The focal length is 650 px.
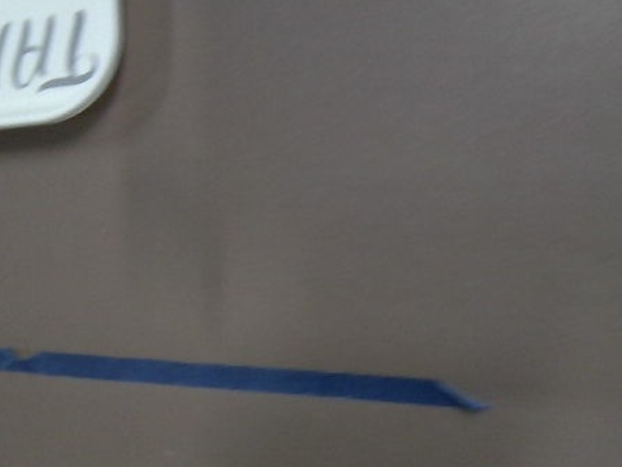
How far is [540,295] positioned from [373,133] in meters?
0.086

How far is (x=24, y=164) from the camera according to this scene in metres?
0.277

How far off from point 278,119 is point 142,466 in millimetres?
150

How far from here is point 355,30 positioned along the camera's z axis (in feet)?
0.820

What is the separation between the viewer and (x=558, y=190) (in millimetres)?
234

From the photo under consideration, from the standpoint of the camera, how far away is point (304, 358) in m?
0.252

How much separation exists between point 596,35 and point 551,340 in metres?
0.112

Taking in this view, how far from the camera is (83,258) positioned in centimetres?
27.1

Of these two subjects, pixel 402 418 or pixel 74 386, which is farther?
pixel 74 386

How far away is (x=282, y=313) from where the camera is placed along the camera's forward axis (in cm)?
25.4

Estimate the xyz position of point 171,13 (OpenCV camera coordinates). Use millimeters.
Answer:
(-57, -90, 265)

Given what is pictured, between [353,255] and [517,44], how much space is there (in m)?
0.099

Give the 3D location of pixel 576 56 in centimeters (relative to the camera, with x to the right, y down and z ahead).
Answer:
(9.7, -6.4, 23.3)

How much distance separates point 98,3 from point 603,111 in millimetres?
202

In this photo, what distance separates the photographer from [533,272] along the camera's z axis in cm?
23.6

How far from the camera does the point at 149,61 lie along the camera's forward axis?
0.266 metres

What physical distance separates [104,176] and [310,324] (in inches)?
4.14

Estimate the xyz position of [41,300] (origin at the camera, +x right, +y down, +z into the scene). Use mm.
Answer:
(-113, 28, 274)

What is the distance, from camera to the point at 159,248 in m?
0.264

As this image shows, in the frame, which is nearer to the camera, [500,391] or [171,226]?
[500,391]

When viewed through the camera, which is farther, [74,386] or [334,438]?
[74,386]
